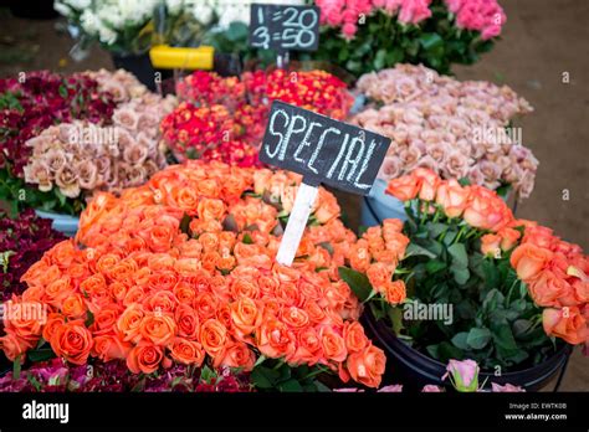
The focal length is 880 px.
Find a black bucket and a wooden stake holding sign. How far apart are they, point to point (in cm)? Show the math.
Black bucket: at (434, 370), depth ≈ 135.6 cm
Wooden stake holding sign: at (318, 162), depth ≈ 127.4 cm
Offset across the image ≈ 36.4 cm
Depth offset = 135.6 − 127.4 = 8.2 cm
Total distance = √(offset across the image² + depth offset²) = √(36.4² + 8.2²) = 37.3 cm
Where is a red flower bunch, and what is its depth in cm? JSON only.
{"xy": [244, 109], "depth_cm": 182.6}
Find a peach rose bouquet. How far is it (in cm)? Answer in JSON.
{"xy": [487, 276], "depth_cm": 142.7}
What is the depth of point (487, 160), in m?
1.753
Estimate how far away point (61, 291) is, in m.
1.242
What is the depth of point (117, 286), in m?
1.231
